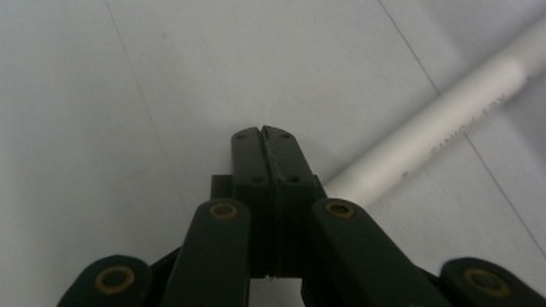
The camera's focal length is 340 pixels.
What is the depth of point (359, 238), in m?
0.061
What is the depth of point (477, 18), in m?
0.117
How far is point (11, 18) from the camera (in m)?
0.135
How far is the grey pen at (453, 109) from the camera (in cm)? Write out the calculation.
Actual span ≈ 1.2 cm
Opposite edges: (442, 95), (466, 126)
Span in pixels = √((466 - 442)² + (126 - 95)²) = 39 px
Distance = focal length · actual span / span in pixels = 340 · 1.2 / 39 = 10.5 cm
